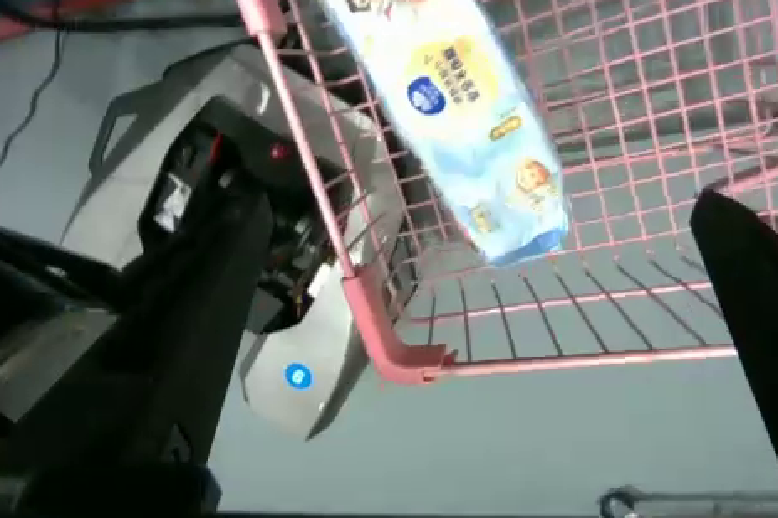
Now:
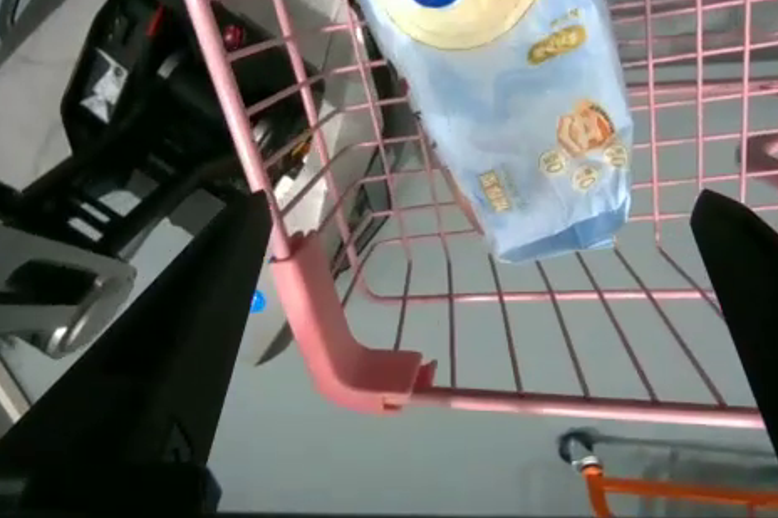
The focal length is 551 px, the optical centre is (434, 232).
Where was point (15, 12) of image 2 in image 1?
[104, 153]
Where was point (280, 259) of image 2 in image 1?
[349, 277]
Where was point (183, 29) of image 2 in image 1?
[238, 150]
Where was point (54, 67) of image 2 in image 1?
[134, 191]
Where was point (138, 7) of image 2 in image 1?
[201, 138]
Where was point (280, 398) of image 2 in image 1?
[326, 480]
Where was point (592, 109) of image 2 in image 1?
[534, 163]
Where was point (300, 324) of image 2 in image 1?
[362, 321]
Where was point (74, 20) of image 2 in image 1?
[151, 152]
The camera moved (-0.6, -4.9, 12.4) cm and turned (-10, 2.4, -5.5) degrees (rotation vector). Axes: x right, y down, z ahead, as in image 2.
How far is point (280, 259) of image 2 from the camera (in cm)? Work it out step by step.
Match in image 1: (349, 277)
Lens distortion: small
With the camera's turn undone = (349, 277) rotated by (10, -2.4, 5.5) degrees = (326, 171)
Parallax in y = 171 − 259 = -88 px
Pixels from centre = 171 − 232 = -61 px
Depth = (focal length × move down − pixels from centre × move ahead) ÷ parallax = (551 × (-4.9) − (-61) × 12.4) ÷ (-88) = (-2699.9 − (-756.4)) ÷ (-88) = -1943.5 ÷ (-88) = 22.1 cm
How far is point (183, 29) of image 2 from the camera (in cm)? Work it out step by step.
Match in image 1: (238, 150)
Lens distortion: small
With the camera's turn undone = (238, 150) rotated by (10, -2.4, 5.5) degrees = (216, 25)
Parallax in x = 216 − 183 = 33 px
Pixels from centre = 216 − 434 = -218 px
Depth = (focal length × move right − pixels from centre × move ahead) ÷ parallax = (551 × (-0.6) − (-218) × 12.4) ÷ 33 = (-330.6 − (-2703.2)) ÷ 33 = 2372.6 ÷ 33 = 71.9 cm
